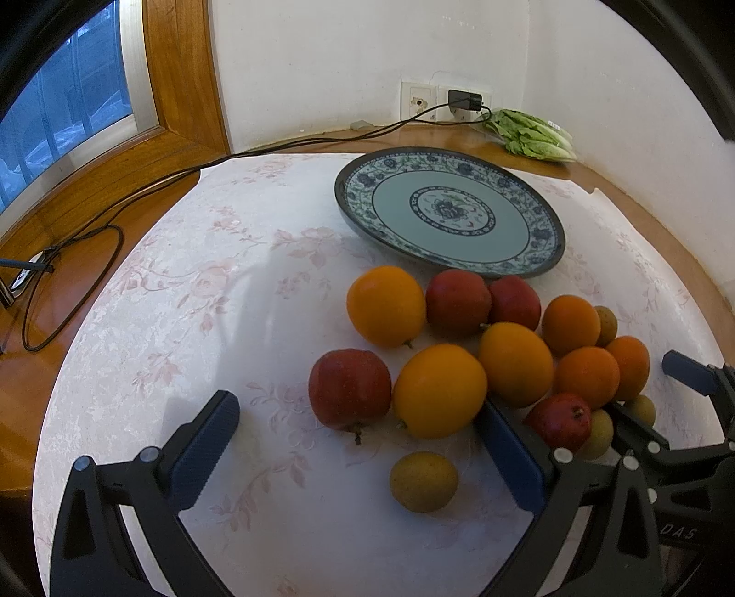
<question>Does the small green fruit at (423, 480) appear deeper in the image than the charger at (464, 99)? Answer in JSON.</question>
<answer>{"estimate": false}</answer>
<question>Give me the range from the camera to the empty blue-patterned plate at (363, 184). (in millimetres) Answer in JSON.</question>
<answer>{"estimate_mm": 203}</answer>
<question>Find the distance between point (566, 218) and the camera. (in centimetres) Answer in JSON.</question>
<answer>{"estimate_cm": 21.8}</answer>
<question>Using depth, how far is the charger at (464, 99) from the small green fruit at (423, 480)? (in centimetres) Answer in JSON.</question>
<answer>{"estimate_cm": 59.7}</answer>
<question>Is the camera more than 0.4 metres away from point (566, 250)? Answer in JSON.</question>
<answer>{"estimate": false}</answer>
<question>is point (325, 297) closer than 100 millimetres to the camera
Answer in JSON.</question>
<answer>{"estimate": false}</answer>
